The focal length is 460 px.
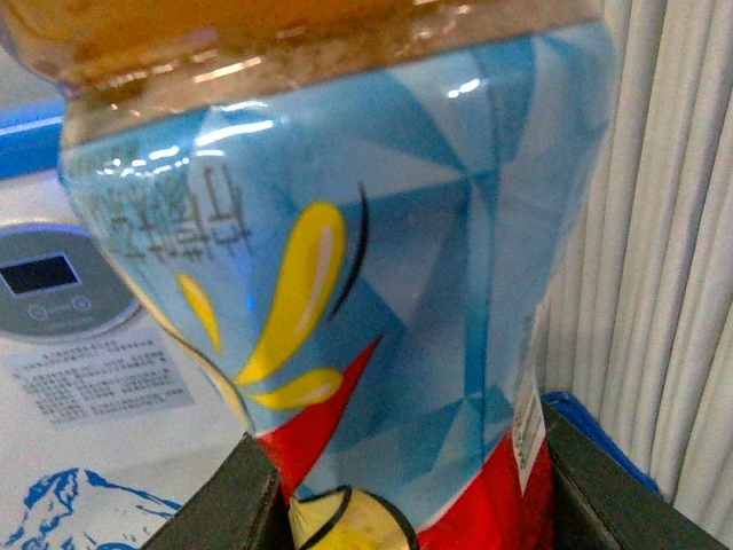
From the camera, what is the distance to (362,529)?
0.068m

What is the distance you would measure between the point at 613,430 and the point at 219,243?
0.644 metres

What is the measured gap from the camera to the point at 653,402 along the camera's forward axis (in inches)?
18.85

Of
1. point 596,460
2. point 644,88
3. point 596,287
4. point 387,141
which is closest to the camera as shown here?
point 387,141

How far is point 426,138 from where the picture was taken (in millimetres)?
51

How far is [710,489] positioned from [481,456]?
507mm

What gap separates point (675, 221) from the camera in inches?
14.90

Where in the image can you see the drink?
[378,287]

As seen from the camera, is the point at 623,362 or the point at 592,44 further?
the point at 623,362

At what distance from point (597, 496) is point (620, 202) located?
0.446 meters

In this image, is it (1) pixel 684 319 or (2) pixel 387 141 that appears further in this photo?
(1) pixel 684 319

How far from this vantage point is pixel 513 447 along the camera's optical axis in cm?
6.8

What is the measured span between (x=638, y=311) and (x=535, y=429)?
0.451 metres

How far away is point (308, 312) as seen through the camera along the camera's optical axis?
0.056 metres

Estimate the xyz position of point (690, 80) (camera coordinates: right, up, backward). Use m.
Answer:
(0.235, 0.145, -0.328)

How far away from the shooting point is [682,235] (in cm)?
37.9

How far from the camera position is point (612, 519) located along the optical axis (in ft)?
0.204

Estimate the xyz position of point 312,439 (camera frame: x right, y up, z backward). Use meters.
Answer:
(-0.008, -0.022, -0.064)

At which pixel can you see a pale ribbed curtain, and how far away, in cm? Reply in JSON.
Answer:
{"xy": [675, 230], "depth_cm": 38.1}
